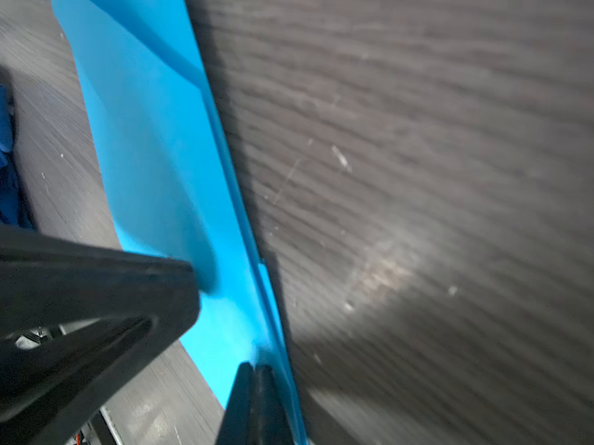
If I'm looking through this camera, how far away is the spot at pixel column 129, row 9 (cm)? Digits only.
8.5
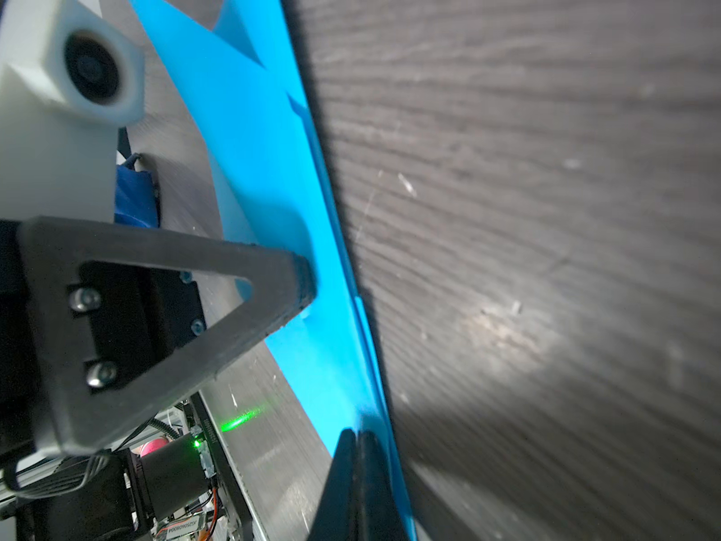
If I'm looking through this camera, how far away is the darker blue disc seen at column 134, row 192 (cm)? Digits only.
27.4
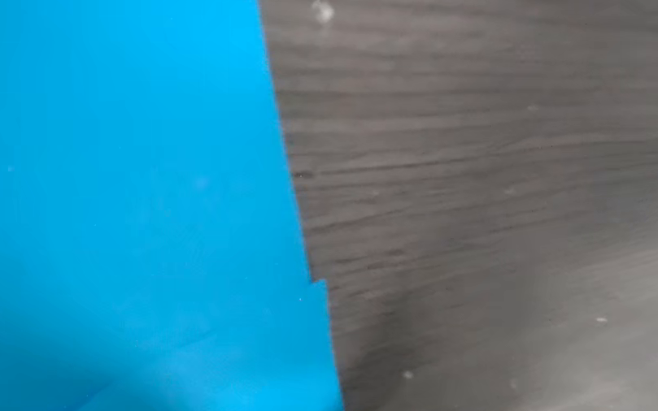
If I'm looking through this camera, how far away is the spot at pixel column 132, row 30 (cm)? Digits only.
8.1
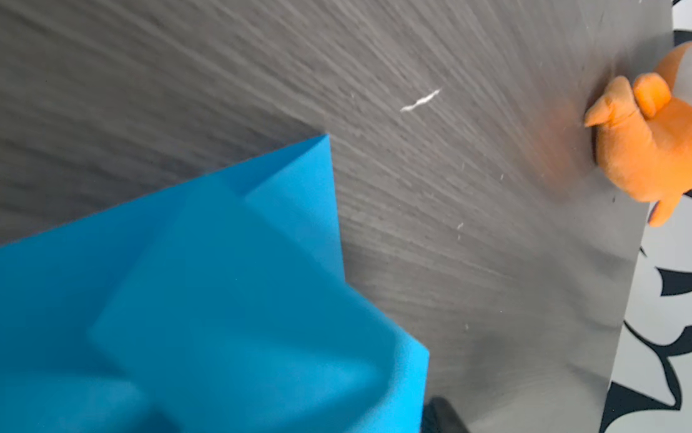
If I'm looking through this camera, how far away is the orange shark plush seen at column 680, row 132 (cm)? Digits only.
32.7
